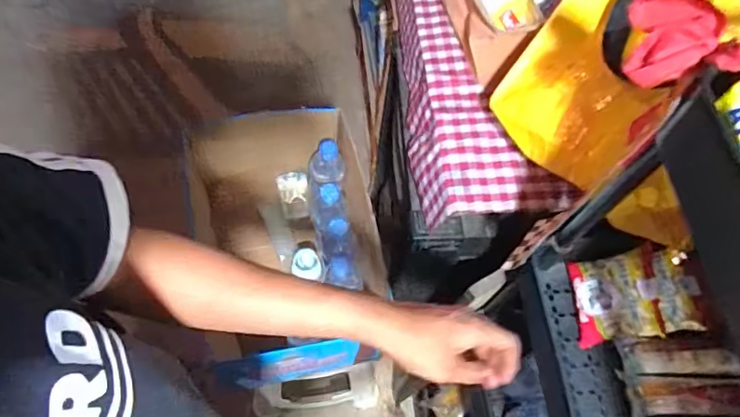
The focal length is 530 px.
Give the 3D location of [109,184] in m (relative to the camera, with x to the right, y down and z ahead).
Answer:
(-0.193, -0.018, 0.385)

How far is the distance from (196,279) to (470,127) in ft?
1.476

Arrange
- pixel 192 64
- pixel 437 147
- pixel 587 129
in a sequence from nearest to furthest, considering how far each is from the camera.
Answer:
pixel 587 129
pixel 437 147
pixel 192 64

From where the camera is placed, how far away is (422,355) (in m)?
0.459

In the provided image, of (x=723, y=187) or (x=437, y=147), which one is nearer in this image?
(x=723, y=187)

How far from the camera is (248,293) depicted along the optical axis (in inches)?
17.65

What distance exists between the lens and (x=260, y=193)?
109.7 centimetres

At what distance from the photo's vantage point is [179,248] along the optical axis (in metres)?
0.437

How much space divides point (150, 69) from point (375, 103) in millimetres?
857

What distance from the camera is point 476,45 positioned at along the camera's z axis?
0.740 meters

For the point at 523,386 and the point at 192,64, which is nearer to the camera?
the point at 523,386

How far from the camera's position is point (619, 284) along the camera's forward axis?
23.72 inches

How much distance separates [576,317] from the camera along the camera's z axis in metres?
0.624

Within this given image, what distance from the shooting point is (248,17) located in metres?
1.785

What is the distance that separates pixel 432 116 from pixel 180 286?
44.8 centimetres

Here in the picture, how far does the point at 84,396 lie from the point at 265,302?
194 millimetres

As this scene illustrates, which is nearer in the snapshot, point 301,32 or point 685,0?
point 685,0

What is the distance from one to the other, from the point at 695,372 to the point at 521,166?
0.306m

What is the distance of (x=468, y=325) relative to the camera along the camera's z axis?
47.1cm

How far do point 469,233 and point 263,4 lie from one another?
1.335 m

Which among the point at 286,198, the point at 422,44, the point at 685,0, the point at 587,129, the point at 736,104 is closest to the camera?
the point at 736,104

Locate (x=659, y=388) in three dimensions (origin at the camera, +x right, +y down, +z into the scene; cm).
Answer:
(30.8, 19.2, 57.8)

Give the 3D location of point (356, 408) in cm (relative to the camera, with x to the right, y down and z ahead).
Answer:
(-3.4, 51.6, 136.6)
